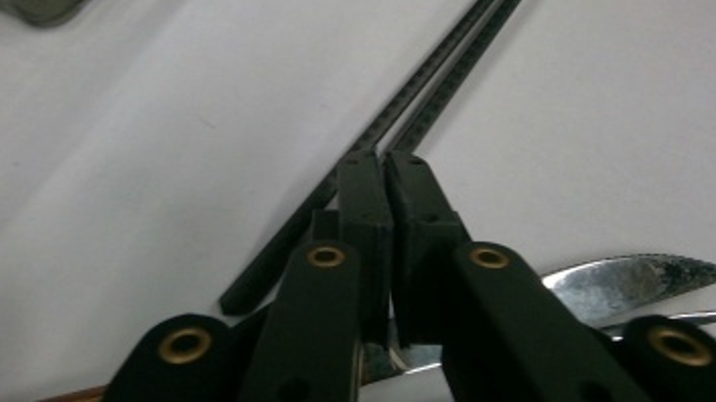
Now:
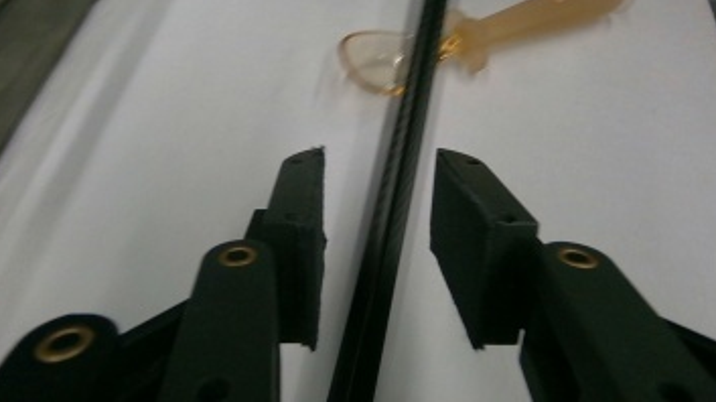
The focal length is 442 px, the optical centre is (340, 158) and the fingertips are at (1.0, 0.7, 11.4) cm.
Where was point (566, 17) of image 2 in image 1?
out of view
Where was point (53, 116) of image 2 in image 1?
out of view
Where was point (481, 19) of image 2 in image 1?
out of view
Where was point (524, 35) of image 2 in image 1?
out of view
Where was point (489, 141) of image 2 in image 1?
[578, 29]
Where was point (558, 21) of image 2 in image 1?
out of view
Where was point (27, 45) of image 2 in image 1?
out of view
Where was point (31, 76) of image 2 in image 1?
out of view
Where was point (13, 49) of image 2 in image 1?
out of view
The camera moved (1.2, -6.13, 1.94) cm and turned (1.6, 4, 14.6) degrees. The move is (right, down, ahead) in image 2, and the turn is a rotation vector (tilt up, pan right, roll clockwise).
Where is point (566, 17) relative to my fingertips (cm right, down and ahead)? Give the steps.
Match in image 1: out of view, so can't triangulate
Depth by eye ~ 17.5 cm
Right of the camera = (x - centre x) * depth / focal length = (566 - 340) * 17.5 / 442 = 8.9 cm
Down from the camera = (y - centre y) * depth / focal length = (17 - 158) * 17.5 / 442 = -5.6 cm
From the fingertips = (right, down, depth) - fingertips = (8.9, -5.6, 17.5) - (1.0, 0.7, 11.4) = (7.9, -6.3, 6.1) cm
Would the fingertips close on that exact spot? no
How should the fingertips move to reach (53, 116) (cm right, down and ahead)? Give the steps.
Match in image 1: out of view, so can't triangulate
Depth by eye ~ 15.8 cm
Right of the camera = (x - centre x) * depth / focal length = (53 - 340) * 15.8 / 442 = -10.3 cm
Down from the camera = (y - centre y) * depth / focal length = (116 - 158) * 15.8 / 442 = -1.5 cm
From the fingertips = (right, down, depth) - fingertips = (-10.3, -1.5, 15.8) - (1.0, 0.7, 11.4) = (-11.3, -2.2, 4.4) cm
Would the fingertips close on that exact spot? no
